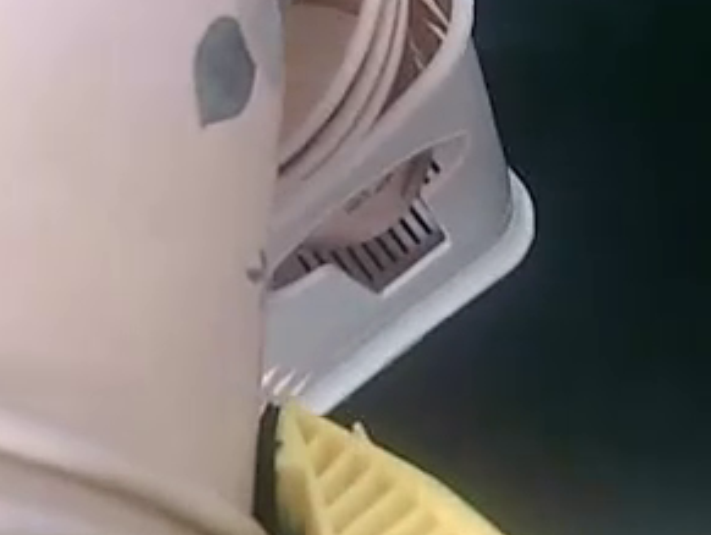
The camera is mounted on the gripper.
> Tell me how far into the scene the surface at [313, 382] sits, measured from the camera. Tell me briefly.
From where the picture was taken, the surface at [313, 382] is about 12.2 inches away.
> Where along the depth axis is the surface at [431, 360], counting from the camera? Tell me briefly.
In camera coordinates, the surface at [431, 360] has a depth of 13.0 inches.
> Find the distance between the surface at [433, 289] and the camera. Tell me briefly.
The surface at [433, 289] lies at roughly 12.0 inches from the camera.
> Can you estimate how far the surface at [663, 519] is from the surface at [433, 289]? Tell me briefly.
As the crow flies, the surface at [433, 289] to the surface at [663, 519] is 3.5 inches.
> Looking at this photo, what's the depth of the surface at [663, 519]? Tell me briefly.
Measured from the camera, the surface at [663, 519] is 12.2 inches away.
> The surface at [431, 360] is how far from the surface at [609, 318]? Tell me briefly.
The surface at [609, 318] and the surface at [431, 360] sit about 2.1 inches from each other.
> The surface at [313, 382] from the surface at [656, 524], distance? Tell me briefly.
Taking depth into account, the surface at [313, 382] and the surface at [656, 524] are 4.0 inches apart.
